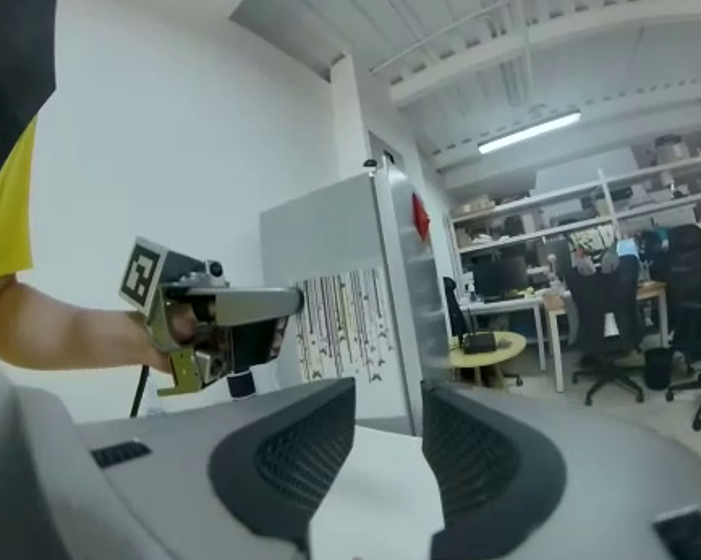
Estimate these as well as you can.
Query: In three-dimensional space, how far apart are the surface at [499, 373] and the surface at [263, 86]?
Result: approx. 204cm
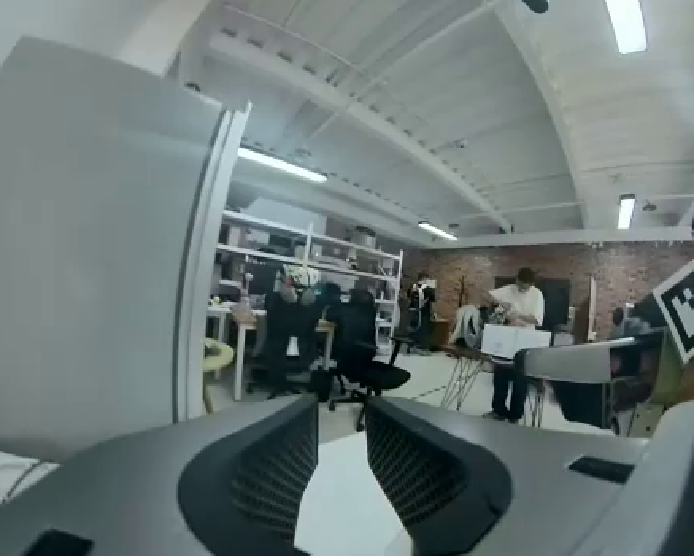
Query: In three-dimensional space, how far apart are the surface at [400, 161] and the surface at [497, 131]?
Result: approx. 127cm
